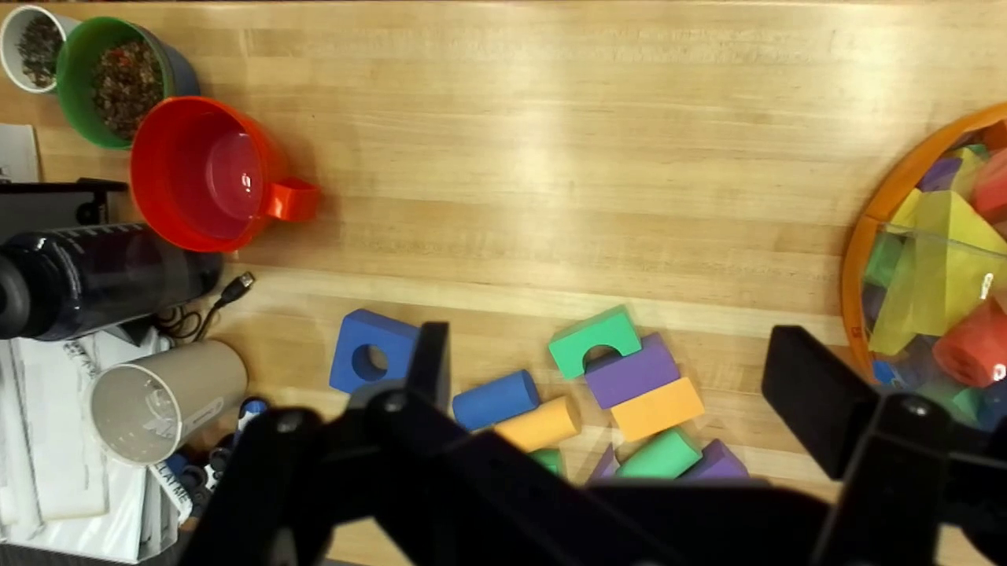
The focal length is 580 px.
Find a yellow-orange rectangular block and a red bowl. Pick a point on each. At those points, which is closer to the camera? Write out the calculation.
Yellow-orange rectangular block: at (658, 409), depth ≈ 51.3 cm
Red bowl: at (197, 173), depth ≈ 58.2 cm
Compare the depths: 51.3 < 58.2
Answer: yellow-orange rectangular block
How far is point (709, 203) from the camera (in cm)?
51.2
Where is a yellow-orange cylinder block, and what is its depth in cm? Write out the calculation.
Pixel: (543, 425)
Edge pixels: (531, 411), (547, 447)
Span in pixels = √((547 - 531)² + (447 - 411)²) = 39 px
Actual span ≈ 3.6 cm
Depth = focal length × actual span / span in pixels = 580 × 3.6 / 39 = 53.5 cm
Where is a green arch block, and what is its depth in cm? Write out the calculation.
Pixel: (595, 339)
Edge pixels: (553, 360), (634, 325)
Span in pixels = √((634 - 553)² + (360 - 325)²) = 88 px
Actual span ≈ 7.8 cm
Depth = focal length × actual span / span in pixels = 580 × 7.8 / 88 = 51.4 cm
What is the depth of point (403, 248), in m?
0.58
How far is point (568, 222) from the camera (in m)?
0.54
